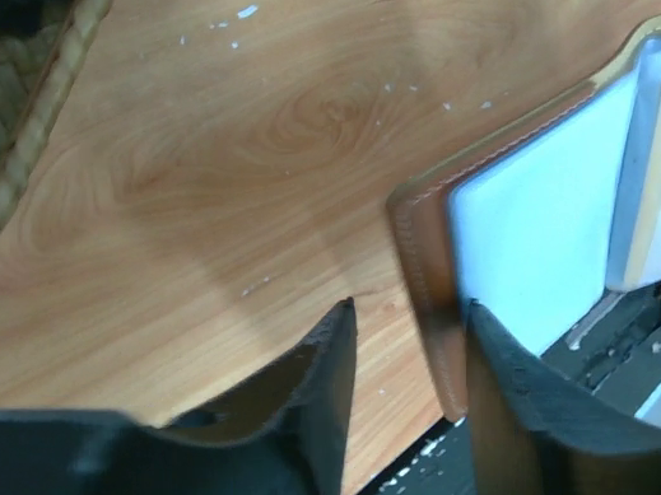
**Question:** Tell me how far into the scene pixel (106, 27) sits, measured from the camera.
A. 390 mm B. 186 mm
**Answer:** B

**Question:** Find the depth of pixel (71, 489).
A. 7 mm B. 16 mm C. 36 mm
**Answer:** C

**Question:** Need depth of pixel (638, 364) from the camera.
A. 217 mm B. 374 mm C. 645 mm
**Answer:** B

